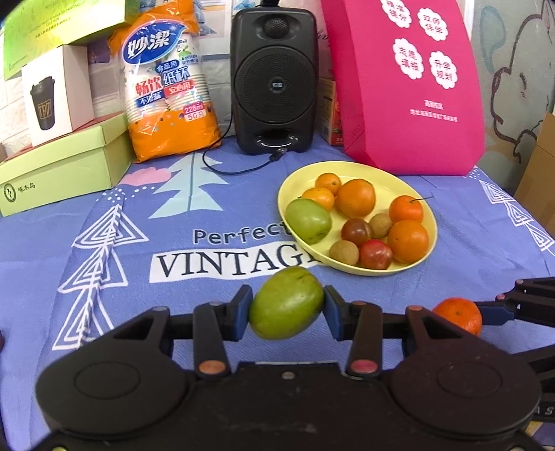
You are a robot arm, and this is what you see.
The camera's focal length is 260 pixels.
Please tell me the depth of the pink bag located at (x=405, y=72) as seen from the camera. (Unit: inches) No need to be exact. 12 inches
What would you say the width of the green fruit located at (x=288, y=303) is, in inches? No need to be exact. 2 inches
